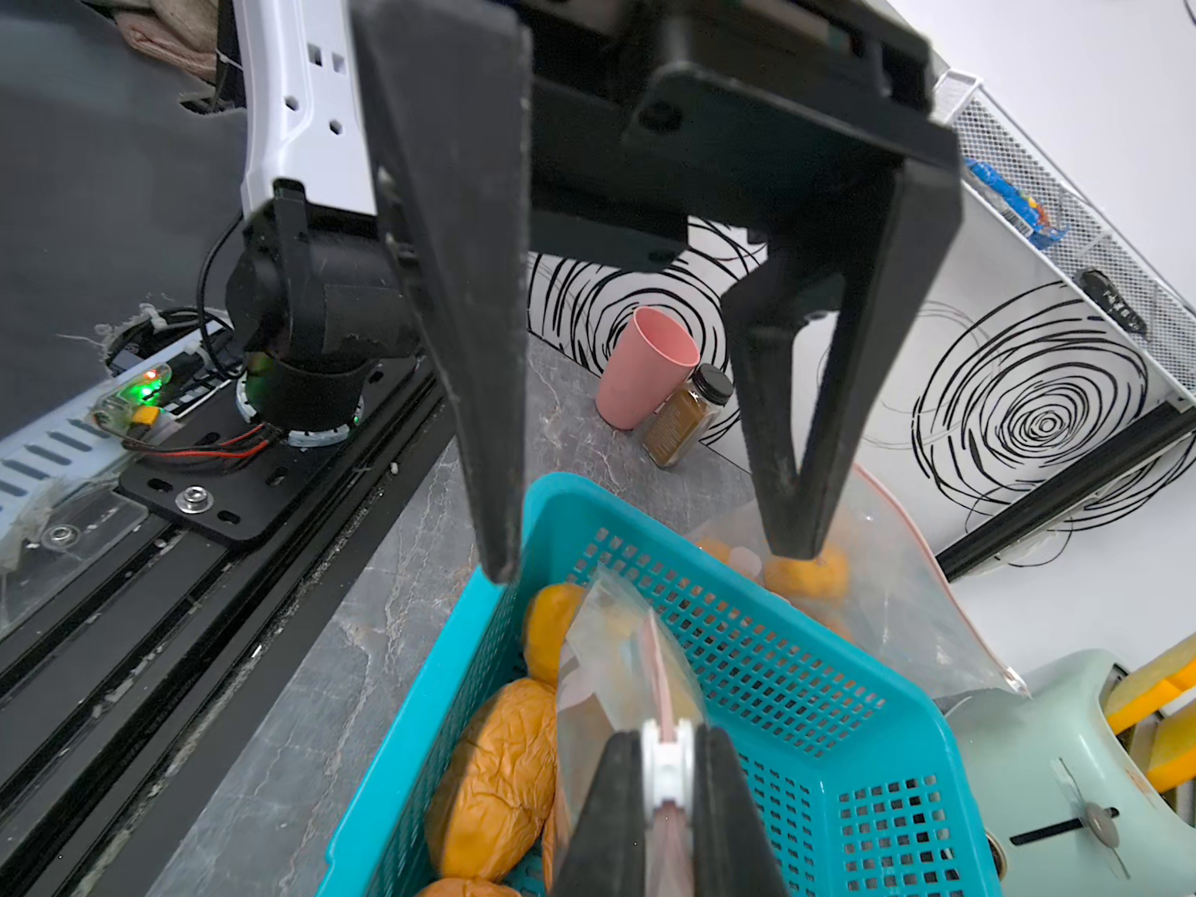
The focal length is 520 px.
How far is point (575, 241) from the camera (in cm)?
12.9
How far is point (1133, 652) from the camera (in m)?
0.57
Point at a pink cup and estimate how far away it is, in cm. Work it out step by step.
Location: (657, 355)
Endpoints: (606, 420), (678, 322)
Span in pixels = √((678 − 606)² + (420 − 322)²) = 122 px
Physical span ≈ 12.1 cm
Distance from the camera = focal length × physical span / span in pixels = 520 × 12.1 / 122 = 51.6 cm
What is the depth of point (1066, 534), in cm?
69.5
